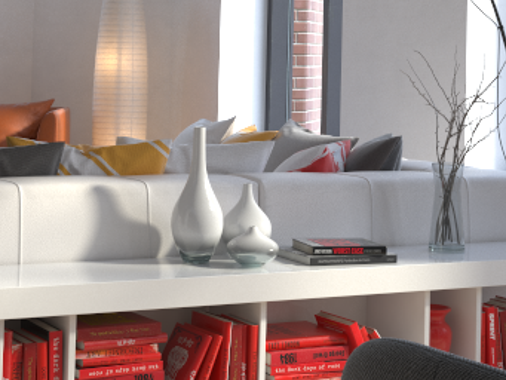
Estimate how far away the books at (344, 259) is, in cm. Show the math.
Endpoints: (276, 254), (396, 262)
Actual size ≈ 37.0 cm
Size in the image = √((396 − 276)² + (262 − 254)²) = 120 px
Focal length ≈ 1320 px
Depth = focal length × actual size / size in the image = 1320 × 37.0 / 120 = 407.0 cm
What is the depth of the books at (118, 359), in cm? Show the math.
Endpoints: (75, 362), (160, 356)
Actual size ≈ 23.9 cm
Size in the image = √((160 − 75)² + (362 − 356)²) = 85 px
Depth = focal length × actual size / size in the image = 1320 × 23.9 / 85 = 371.2 cm
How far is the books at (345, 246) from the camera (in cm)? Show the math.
Endpoints: (291, 246), (386, 247)
Actual size ≈ 29.0 cm
Size in the image = √((386 − 291)² + (247 − 246)²) = 95 px
Depth = focal length × actual size / size in the image = 1320 × 29.0 / 95 = 402.9 cm
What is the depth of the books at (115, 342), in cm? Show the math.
Endpoints: (76, 340), (166, 340)
Actual size ≈ 25.2 cm
Size in the image = 166 − 76 = 90 px
Depth = focal length × actual size / size in the image = 1320 × 25.2 / 90 = 369.6 cm
